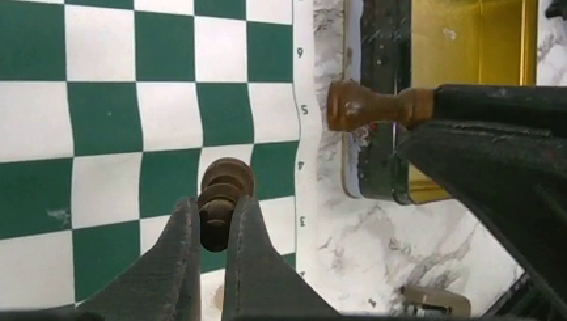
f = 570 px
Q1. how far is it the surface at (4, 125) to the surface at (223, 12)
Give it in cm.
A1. 13.8 centimetres

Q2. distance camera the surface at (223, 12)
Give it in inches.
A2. 12.8 inches

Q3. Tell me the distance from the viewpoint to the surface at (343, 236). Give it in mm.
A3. 407 millimetres

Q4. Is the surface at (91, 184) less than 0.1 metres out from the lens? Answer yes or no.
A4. no

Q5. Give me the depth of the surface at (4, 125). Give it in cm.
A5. 24.9 centimetres

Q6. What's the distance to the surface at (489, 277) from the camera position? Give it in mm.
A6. 547 millimetres

